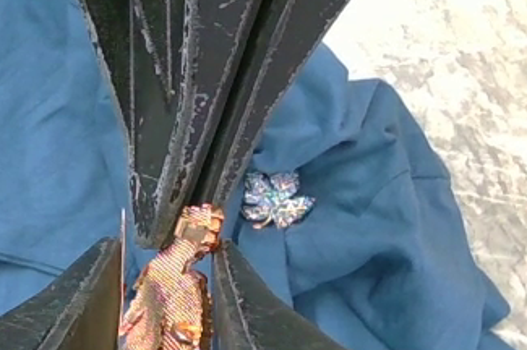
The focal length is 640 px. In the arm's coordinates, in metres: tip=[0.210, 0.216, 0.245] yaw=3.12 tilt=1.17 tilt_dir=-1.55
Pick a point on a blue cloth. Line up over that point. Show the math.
Blue cloth: at (378, 268)
Spot straight below the gripper: (164, 255)
Offset right in the picture ≈ 0.081 m
Offset up in the picture ≈ 0.025 m, ignoring height (the point only appears below the landing spot because of the viewpoint)
Picture right, in the arm's axes = (cos(yaw), sin(yaw)) = (cos(3.12), sin(3.12)) = (-1.000, 0.022)
Picture up, in the arm's axes = (-sin(yaw), cos(yaw)) = (-0.022, -1.000)
Move = offset right × picture right + offset up × picture up = 0.081 × (-1.000, 0.022) + 0.025 × (-0.022, -1.000) = (-0.082, -0.023) m
Goal = tip + move = (0.210, 0.216) + (-0.082, -0.023) = (0.128, 0.193) m
Distance to move = √((-0.082)² + (-0.023)²) = 0.085 m
Lined up already (within 0.02 m)? 0.085 ≥ 0.02, so no
